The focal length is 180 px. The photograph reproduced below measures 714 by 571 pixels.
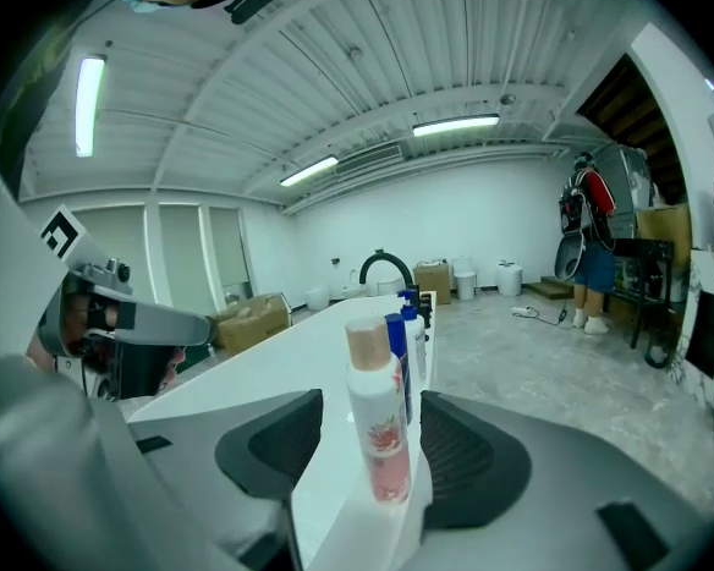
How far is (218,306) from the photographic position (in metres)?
2.833

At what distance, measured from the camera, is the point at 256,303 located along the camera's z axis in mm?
2324

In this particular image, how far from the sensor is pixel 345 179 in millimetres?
3298

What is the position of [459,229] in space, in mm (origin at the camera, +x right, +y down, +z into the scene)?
(1885, -1076, 3099)

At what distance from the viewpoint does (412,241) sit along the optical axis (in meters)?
3.496

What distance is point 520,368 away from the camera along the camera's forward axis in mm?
926

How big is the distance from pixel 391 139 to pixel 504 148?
192.1 cm

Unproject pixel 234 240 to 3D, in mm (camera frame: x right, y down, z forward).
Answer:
(-2426, -913, 3292)

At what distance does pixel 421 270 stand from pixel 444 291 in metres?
0.497

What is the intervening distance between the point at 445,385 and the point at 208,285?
3728mm

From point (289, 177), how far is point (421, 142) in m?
2.336

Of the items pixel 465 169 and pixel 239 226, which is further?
pixel 239 226

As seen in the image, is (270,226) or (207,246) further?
(270,226)

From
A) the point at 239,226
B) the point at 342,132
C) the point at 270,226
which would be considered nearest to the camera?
the point at 342,132

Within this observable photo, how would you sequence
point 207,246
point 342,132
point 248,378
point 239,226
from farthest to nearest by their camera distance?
point 239,226 → point 207,246 → point 342,132 → point 248,378

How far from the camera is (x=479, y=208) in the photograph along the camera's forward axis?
9.439 feet

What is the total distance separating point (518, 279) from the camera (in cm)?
240.5

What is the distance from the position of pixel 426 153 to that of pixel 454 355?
11.917 ft

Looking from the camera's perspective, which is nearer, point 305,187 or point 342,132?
point 342,132

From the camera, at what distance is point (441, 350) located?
1.477 m

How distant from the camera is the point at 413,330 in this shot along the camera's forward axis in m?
0.289

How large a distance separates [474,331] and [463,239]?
84.02 inches

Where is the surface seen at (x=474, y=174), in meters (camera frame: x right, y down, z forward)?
(2.145, -2.114, 2.789)
